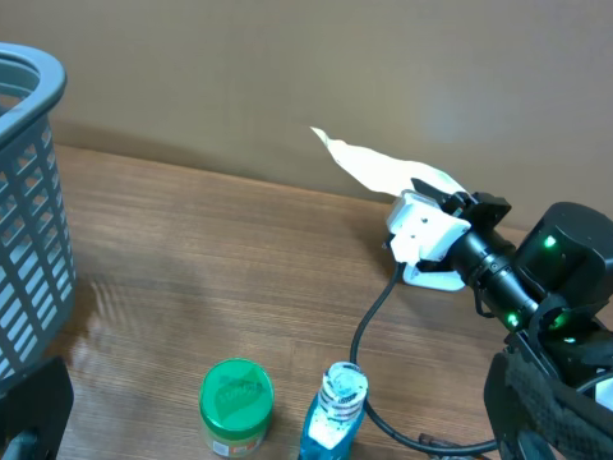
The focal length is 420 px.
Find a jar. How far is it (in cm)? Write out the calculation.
Position in the image: (235, 398)
Edges: (199, 407), (271, 407)
Span in the image = 271 − 199 = 72 px
True span ≈ 6.1 cm
Distance = focal length × true span / span in the image = 420 × 6.1 / 72 = 35.6 cm
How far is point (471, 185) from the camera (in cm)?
65.1
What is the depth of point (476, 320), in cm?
55.0
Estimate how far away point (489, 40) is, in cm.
50.1
